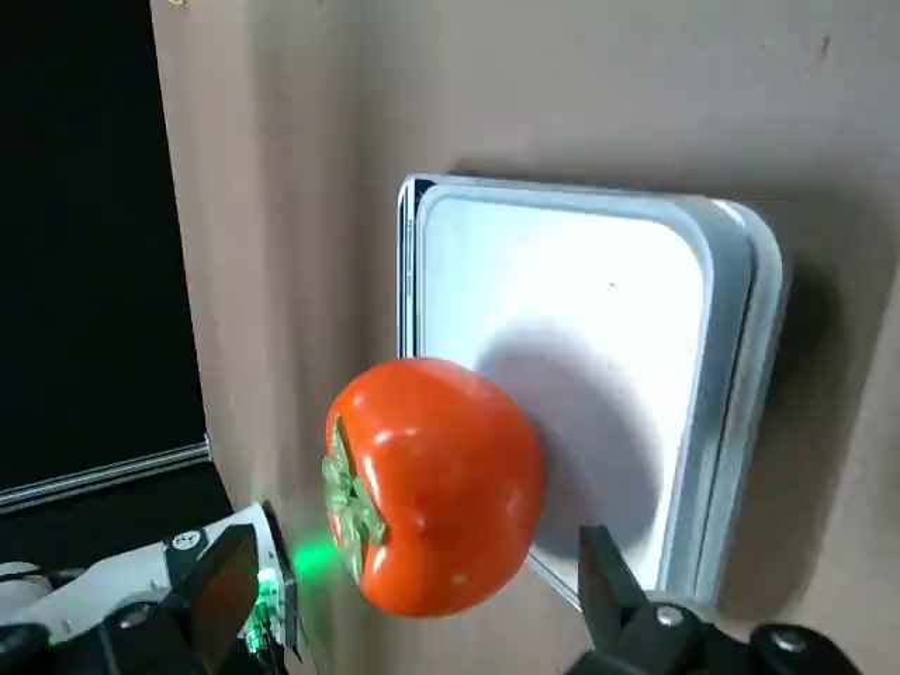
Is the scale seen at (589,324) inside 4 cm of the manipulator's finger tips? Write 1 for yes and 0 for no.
0
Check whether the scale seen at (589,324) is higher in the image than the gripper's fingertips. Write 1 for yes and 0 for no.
1
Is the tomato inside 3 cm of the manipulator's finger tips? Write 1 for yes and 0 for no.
1
